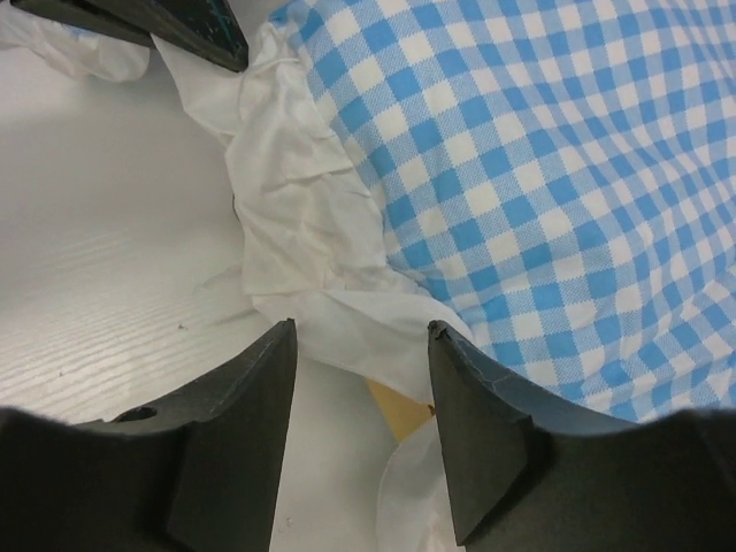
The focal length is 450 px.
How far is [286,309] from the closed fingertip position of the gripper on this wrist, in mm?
38

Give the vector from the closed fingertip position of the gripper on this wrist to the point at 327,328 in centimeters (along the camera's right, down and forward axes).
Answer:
(-1.3, 0.1, 1.2)

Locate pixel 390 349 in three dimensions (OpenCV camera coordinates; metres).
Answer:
(0.008, 0.025, 0.159)

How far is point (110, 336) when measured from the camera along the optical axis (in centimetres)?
22.9

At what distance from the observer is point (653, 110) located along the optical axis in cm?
18.6

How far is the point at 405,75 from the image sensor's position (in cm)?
15.1

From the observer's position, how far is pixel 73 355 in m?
0.22

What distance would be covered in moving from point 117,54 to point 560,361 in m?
0.26

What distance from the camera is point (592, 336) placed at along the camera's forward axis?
0.555ft

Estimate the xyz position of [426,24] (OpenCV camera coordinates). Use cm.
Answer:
(2.0, -8.6, 15.1)

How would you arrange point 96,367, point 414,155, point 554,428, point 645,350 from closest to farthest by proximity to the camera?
1. point 554,428
2. point 414,155
3. point 645,350
4. point 96,367

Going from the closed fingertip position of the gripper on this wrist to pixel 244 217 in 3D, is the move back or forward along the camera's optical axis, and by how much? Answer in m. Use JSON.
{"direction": "forward", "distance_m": 0.028}

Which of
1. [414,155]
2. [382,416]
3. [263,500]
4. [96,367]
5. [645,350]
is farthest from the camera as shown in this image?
[382,416]

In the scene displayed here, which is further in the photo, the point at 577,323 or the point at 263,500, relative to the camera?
the point at 577,323

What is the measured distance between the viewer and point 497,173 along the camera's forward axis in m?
0.17

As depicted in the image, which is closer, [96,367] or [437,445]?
[437,445]

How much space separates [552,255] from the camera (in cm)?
16.4

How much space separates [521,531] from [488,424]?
0.055 ft

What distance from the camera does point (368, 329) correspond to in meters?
0.16

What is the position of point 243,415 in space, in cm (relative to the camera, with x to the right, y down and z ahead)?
(-2.3, 2.5, 8.3)

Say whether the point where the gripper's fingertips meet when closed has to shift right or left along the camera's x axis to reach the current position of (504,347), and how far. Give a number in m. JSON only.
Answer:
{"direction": "right", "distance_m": 0.053}

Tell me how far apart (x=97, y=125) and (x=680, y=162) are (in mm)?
301

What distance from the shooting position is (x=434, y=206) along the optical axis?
0.16 m

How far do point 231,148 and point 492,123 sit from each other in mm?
99

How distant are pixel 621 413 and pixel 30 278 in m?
0.28

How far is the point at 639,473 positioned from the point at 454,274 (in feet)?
0.41
